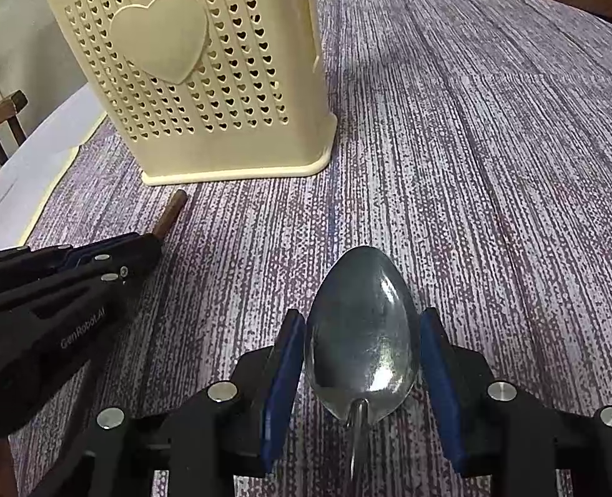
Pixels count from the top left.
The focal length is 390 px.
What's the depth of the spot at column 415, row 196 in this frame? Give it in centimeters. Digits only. 18.8
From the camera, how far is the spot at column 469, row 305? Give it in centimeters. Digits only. 14.6
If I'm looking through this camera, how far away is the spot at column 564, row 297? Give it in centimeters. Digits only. 13.5
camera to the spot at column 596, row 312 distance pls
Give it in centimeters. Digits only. 12.6
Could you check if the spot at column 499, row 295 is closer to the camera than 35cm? yep
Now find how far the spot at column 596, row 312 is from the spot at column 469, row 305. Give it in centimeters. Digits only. 5.7
